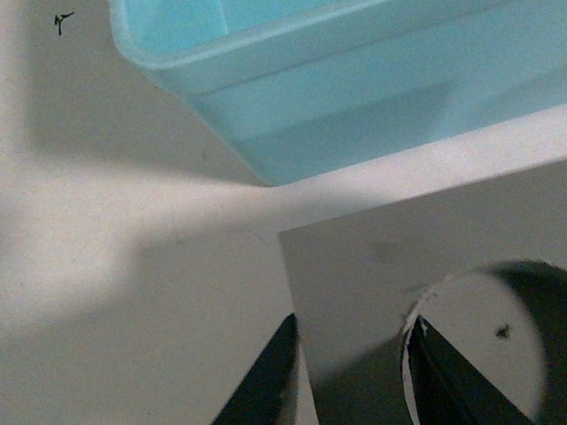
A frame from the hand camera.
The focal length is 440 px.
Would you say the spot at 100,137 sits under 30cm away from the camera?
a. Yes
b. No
a
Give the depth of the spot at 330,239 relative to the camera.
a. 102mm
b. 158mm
a
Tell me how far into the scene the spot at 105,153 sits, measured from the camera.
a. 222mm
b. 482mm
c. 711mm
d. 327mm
a
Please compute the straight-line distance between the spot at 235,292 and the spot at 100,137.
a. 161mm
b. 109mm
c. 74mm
b
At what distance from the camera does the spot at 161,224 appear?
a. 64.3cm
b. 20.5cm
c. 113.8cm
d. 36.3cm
b
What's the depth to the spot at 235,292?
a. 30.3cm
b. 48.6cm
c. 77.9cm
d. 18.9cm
d
